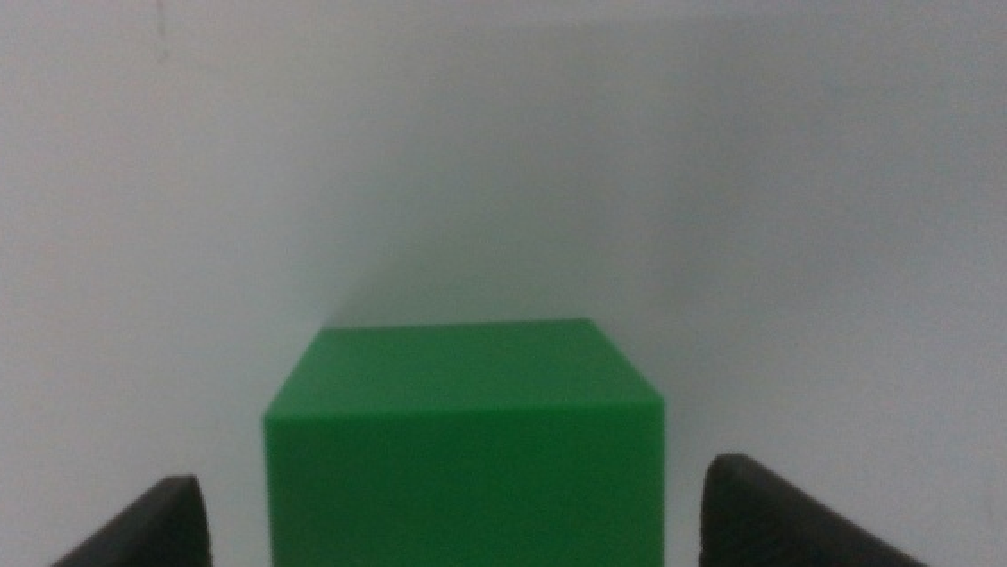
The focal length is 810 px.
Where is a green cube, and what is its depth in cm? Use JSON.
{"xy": [464, 437], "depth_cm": 10.9}
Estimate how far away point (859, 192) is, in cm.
15.6
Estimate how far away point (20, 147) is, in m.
0.151
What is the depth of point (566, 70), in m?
0.151
